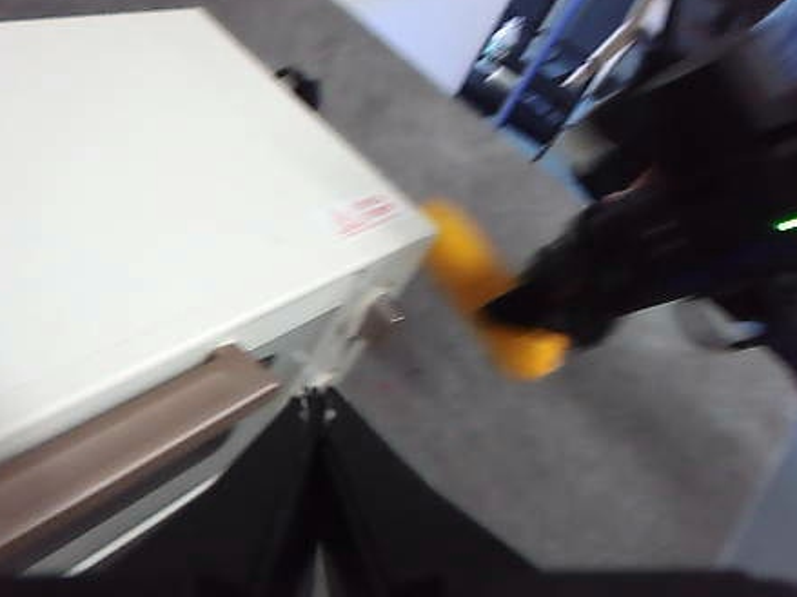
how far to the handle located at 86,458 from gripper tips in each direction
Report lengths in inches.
left by 2.9 / down by 3.3 / forward by 4.7

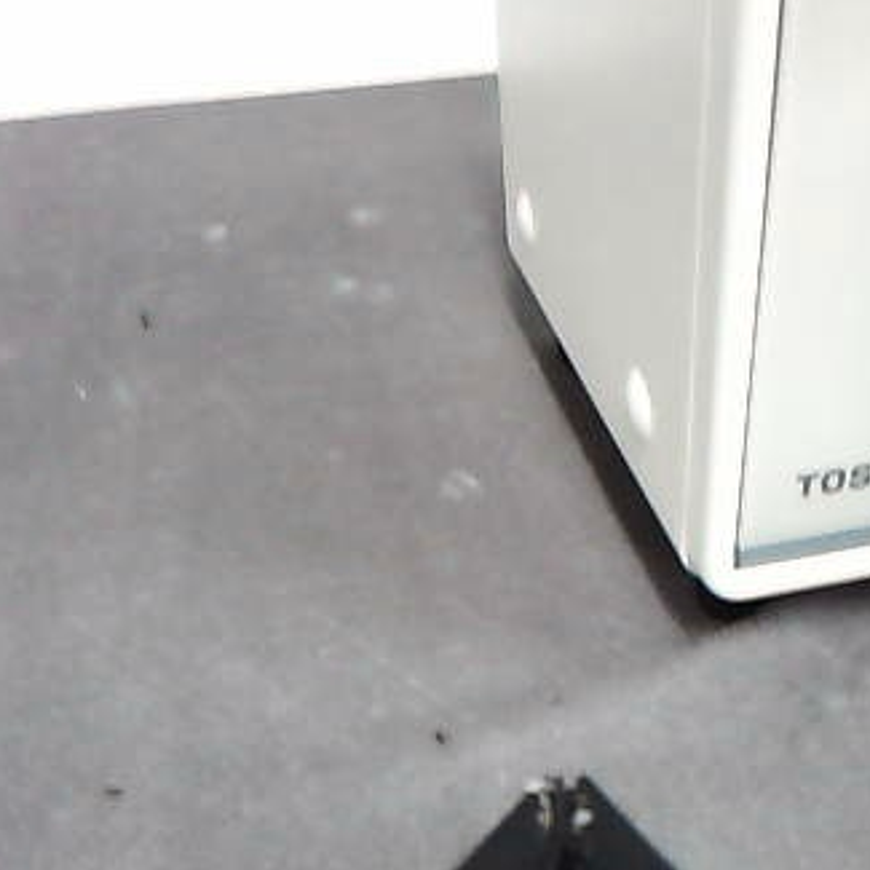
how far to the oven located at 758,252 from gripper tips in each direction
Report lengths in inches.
right by 1.4 / up by 1.9 / forward by 4.9

